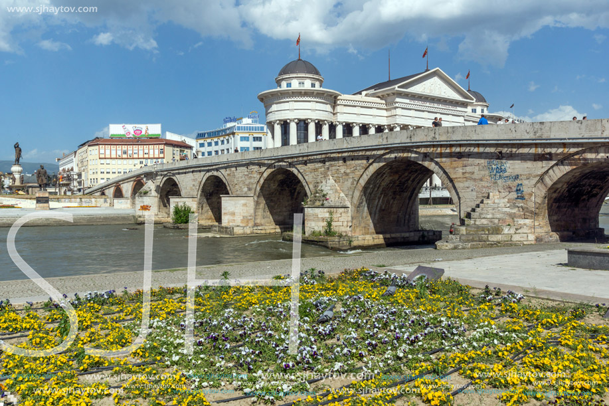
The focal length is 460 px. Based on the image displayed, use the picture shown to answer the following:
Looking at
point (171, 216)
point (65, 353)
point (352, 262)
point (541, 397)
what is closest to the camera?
point (541, 397)

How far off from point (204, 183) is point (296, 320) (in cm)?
2664

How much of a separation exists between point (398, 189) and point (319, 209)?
3.59 m

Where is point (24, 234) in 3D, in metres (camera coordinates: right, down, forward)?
(-15.15, 1.72, 25.03)

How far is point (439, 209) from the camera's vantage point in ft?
134

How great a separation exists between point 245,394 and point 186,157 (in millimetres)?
34545

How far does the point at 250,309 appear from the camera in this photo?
6242mm

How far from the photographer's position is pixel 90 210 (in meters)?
37.2

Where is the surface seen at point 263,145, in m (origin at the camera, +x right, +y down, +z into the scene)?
(-6.02, -8.58, 68.81)

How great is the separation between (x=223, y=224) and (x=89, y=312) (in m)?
20.2

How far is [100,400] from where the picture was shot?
3.71 meters

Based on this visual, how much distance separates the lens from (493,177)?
14281 mm

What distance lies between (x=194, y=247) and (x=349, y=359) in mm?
14961

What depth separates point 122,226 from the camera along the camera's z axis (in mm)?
32094

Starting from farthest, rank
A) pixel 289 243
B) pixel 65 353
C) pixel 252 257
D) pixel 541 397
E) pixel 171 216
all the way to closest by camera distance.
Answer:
pixel 171 216 > pixel 289 243 > pixel 252 257 > pixel 65 353 > pixel 541 397

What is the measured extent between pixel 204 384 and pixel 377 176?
15371 mm

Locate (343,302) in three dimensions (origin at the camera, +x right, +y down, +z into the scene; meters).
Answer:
(0.51, 1.32, 6.14)

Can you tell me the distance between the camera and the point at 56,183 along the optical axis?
7975 cm

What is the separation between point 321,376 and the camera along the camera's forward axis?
13.4 ft

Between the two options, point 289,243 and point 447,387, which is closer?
point 447,387

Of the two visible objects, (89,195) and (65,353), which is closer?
(65,353)

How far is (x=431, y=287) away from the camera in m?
6.82

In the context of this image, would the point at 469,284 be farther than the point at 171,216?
No
